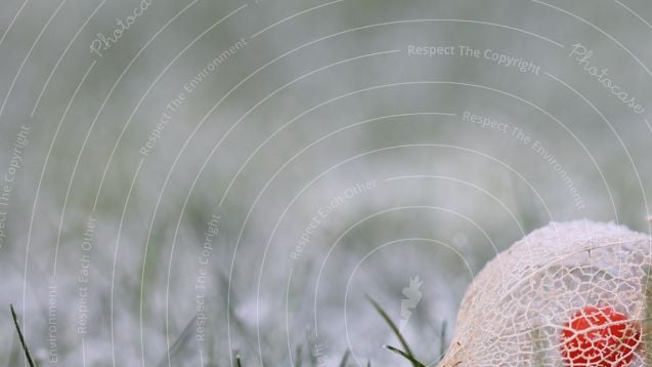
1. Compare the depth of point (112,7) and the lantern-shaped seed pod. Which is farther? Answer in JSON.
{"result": "point (112,7)"}
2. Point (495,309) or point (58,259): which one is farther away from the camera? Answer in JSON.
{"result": "point (58,259)"}
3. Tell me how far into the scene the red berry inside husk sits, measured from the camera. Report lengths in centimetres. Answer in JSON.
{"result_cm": 21}
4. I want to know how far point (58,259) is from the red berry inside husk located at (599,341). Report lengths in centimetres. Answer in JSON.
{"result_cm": 17}
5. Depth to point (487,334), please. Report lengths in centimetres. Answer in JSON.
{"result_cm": 22}
